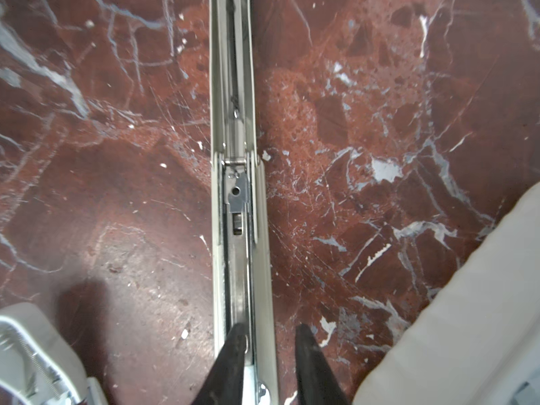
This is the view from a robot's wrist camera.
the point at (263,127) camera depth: 14.7 cm
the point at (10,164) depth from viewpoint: 13.8 cm
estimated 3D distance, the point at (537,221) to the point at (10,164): 30.1 cm
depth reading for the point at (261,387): 12.4 cm
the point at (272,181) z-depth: 14.6 cm
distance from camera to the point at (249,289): 12.6 cm
